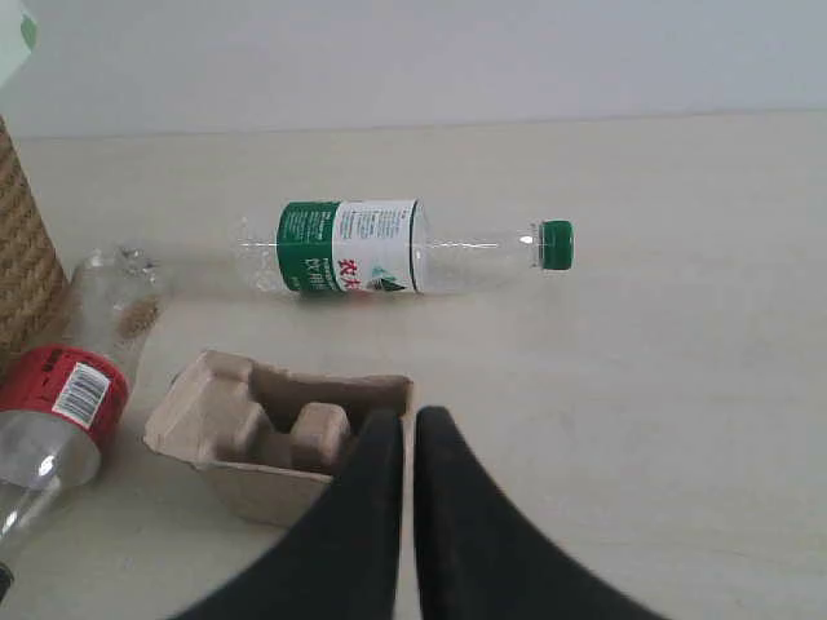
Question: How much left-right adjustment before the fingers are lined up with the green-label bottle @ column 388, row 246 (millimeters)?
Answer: Roughly 11 mm to the left for the green-label bottle @ column 388, row 246.

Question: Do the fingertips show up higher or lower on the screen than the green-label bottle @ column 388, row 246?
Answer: The fingertips are lower in the photo.

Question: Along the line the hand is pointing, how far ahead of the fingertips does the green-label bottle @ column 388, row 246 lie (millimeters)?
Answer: I'd say 290 mm.

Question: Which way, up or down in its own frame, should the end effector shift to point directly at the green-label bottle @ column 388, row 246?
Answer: To aim directly at the green-label bottle @ column 388, row 246, the end effector must shift, in its own frame, down.

